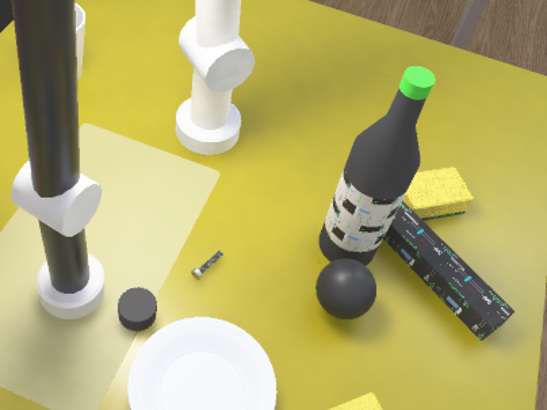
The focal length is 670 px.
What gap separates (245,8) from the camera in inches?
46.03

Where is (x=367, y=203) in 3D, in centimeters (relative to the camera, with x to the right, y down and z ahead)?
(10.5, -0.2, 76.8)

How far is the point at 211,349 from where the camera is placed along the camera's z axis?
77.6 cm

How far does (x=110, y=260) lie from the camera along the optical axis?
0.829 metres

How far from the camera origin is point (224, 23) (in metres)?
0.788

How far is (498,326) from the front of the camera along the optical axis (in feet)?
2.793

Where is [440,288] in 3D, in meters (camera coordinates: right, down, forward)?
(0.208, 0.104, 0.863)

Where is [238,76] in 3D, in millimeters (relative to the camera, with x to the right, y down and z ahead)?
(-45, -166, 858)

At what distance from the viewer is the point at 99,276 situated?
0.774 meters

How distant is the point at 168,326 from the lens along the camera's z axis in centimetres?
76.7

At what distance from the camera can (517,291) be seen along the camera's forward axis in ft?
2.948

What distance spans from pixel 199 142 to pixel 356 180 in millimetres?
270

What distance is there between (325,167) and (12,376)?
0.501 metres

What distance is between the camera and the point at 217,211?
89.9 cm
